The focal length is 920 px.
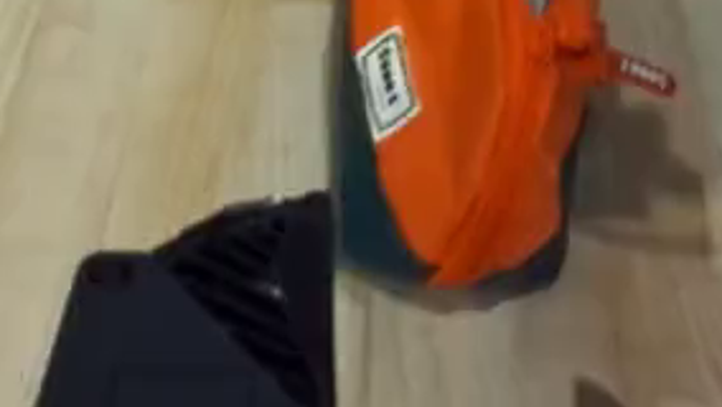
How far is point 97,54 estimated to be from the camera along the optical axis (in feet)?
1.167

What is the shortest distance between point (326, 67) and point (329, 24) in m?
0.024

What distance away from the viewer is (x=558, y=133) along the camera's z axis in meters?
0.269

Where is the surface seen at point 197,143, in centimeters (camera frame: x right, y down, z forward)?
(-6.0, -2.2, 33.7)

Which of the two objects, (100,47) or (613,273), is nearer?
(613,273)

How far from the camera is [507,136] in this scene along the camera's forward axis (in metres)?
0.257

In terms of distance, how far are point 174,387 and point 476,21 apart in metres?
0.157

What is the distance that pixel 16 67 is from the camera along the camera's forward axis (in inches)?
13.67

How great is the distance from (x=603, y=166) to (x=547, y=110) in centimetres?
10.9

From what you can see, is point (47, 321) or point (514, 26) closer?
point (514, 26)

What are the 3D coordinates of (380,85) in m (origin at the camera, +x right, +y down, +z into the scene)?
(0.006, -0.039, 0.302)

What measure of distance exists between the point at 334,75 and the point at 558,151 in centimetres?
11.9

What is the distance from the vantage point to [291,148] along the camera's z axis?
342 mm

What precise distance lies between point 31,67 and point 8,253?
8.3 cm

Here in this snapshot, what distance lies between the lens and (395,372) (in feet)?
0.970

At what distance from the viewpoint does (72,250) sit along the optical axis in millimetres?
306

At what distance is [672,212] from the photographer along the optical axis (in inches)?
13.65

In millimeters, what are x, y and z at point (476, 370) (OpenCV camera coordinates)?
(37, 53, 300)

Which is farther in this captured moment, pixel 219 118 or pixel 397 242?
pixel 219 118

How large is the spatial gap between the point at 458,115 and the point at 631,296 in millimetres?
100

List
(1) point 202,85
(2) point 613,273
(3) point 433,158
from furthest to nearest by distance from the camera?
(1) point 202,85 > (2) point 613,273 > (3) point 433,158

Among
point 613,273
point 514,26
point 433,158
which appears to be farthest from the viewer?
point 613,273

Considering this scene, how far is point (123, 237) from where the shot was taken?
311 mm
